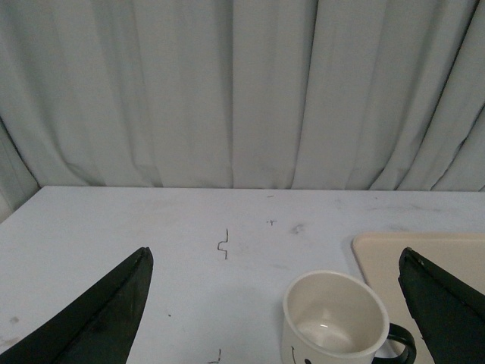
Q1. Should the TCP slide left or right to align with the mug?
1) right
2) left
A1. 1) right

Q2. Please tell me how far I should go up or down in the gripper's own frame to center on the mug.
1) up 243 millimetres
2) down 243 millimetres
A2. 2) down 243 millimetres

Q3. Tell me whether the jaws would still fall short of the mug once pushed 340 millimetres along their axis.
1) No
2) Yes
A3. 1) No

